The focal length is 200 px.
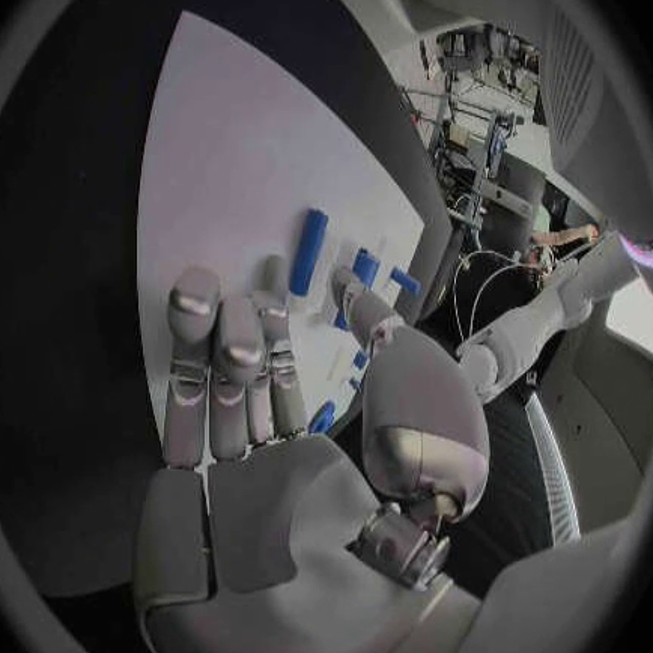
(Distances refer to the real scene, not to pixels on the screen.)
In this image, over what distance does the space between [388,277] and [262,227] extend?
219 mm

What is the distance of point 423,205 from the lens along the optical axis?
28.9cm

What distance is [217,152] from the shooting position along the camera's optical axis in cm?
7.2

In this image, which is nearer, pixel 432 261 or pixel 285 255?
pixel 285 255

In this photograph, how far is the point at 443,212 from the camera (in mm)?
406

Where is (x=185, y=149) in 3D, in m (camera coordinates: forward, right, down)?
(0.061, -0.060, -0.062)

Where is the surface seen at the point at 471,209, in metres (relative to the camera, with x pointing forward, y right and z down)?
(0.944, 0.865, -0.536)

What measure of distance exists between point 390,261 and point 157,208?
10.33 inches

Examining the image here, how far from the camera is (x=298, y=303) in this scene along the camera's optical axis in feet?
0.541

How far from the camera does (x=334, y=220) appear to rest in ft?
0.501

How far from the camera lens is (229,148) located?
0.075 metres

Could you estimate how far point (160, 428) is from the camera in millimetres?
108

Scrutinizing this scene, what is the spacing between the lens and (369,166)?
155 mm

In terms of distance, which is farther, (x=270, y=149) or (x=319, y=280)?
(x=319, y=280)

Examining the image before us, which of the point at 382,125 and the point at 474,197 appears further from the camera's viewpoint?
the point at 474,197

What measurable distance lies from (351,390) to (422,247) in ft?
0.919

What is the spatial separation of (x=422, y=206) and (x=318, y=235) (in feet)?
0.810
